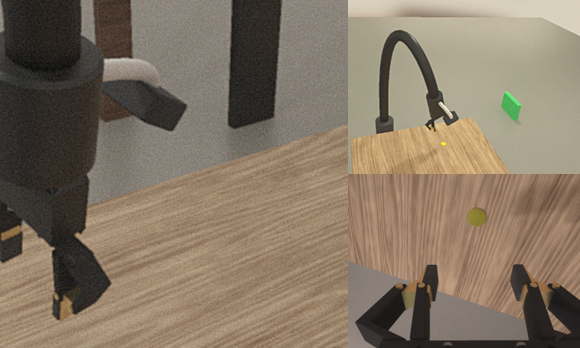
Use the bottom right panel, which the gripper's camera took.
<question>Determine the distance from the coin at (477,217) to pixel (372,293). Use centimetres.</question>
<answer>Approx. 169.0 cm</answer>
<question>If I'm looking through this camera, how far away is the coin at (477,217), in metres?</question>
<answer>Approx. 0.224 m</answer>
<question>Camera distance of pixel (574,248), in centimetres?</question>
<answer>Approx. 21.9 cm</answer>
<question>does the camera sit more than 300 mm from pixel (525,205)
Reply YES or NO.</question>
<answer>NO</answer>
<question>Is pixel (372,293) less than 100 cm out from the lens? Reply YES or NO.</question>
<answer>NO</answer>
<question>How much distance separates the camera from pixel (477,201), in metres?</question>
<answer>Approx. 0.216 m</answer>
